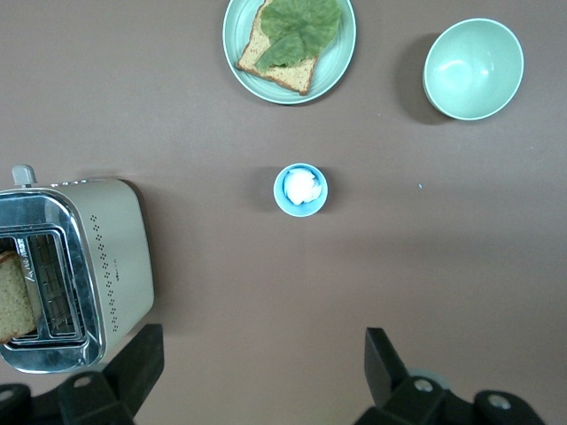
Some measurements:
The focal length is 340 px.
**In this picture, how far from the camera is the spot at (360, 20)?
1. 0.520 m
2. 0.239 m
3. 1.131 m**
1

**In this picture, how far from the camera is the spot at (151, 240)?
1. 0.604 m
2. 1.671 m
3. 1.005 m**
1

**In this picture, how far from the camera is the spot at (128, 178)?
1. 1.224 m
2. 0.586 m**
2

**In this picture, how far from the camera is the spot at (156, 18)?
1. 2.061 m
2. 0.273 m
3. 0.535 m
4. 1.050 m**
3

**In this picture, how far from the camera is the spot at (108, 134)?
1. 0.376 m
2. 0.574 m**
2

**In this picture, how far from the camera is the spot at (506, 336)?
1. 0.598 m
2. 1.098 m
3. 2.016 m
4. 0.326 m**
1

